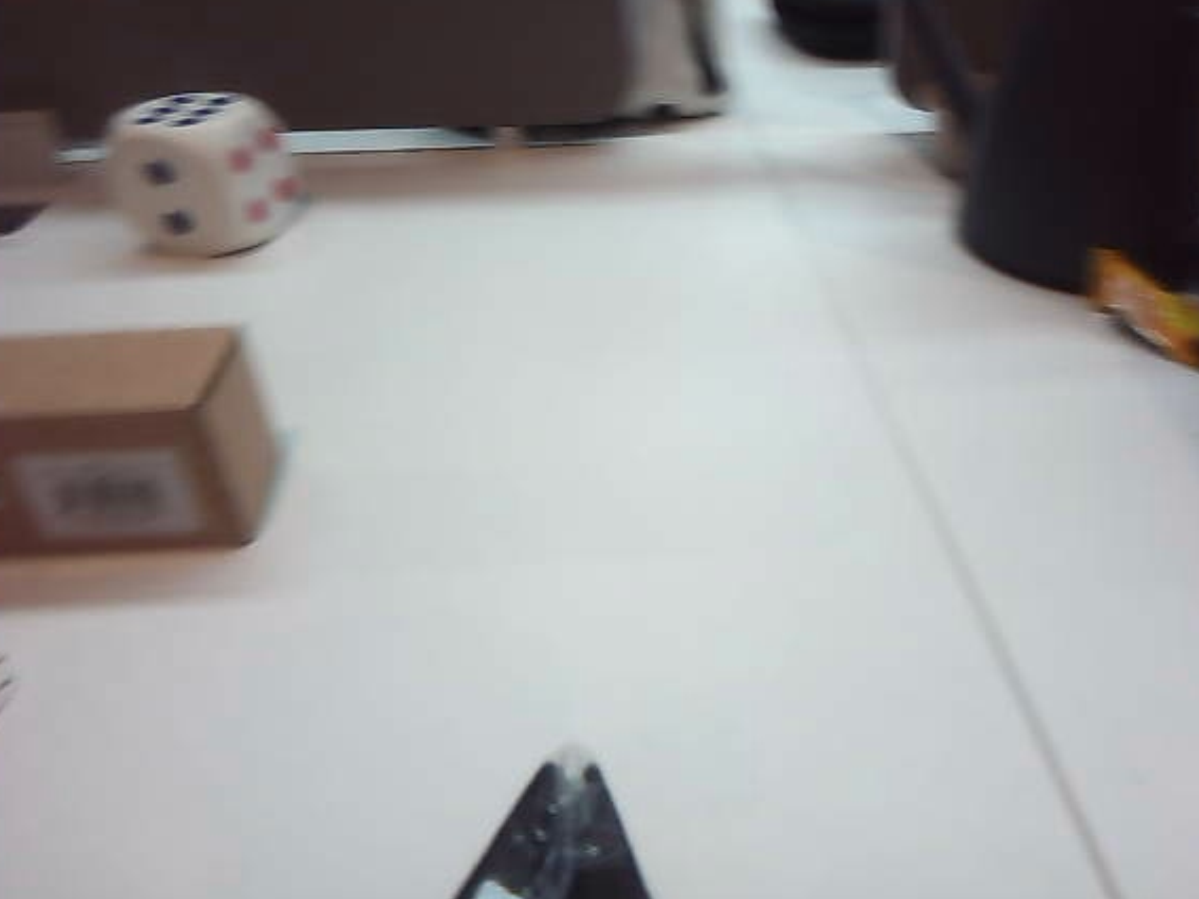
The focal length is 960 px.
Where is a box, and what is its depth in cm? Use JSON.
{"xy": [113, 438], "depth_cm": 35.2}
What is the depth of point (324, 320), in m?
0.538
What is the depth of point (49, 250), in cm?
61.6
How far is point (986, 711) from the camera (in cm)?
31.5
